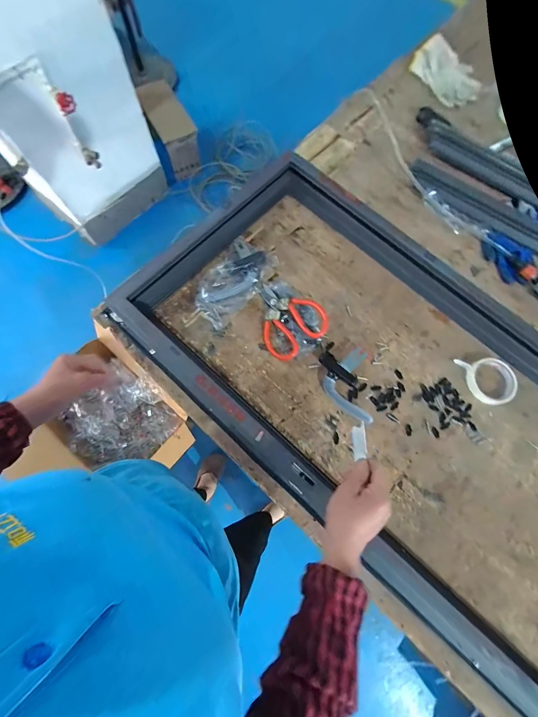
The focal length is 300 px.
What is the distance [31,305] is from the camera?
5.717 feet

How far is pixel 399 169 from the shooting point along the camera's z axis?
0.727 meters

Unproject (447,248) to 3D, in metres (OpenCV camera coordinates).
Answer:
(0.426, -0.261, 0.704)

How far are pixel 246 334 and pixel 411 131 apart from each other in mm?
726

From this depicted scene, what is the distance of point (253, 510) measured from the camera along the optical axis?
4.026 feet

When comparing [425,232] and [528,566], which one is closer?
[528,566]

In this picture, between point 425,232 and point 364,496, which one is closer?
point 364,496

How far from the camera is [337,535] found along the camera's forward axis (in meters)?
0.368

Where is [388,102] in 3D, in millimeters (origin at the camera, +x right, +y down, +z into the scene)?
(323, -692, 798)

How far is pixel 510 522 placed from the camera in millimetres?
538

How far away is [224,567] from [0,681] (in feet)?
1.020

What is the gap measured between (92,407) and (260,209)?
107.9 centimetres

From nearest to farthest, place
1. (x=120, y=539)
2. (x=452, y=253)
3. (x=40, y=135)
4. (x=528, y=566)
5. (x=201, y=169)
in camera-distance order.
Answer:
(x=120, y=539), (x=528, y=566), (x=452, y=253), (x=40, y=135), (x=201, y=169)

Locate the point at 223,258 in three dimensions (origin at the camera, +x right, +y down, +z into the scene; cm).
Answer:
(-9.9, -22.0, 64.7)

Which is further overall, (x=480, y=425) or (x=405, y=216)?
(x=405, y=216)

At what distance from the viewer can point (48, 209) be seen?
1.569 metres

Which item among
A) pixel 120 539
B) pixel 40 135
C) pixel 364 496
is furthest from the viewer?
pixel 40 135

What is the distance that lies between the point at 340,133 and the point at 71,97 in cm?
91.9

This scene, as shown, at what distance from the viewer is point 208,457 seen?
1.268 m

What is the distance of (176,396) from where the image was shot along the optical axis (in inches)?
22.52

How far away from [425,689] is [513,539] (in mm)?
1124

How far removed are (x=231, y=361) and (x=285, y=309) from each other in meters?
0.152

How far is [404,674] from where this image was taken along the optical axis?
44.44 inches
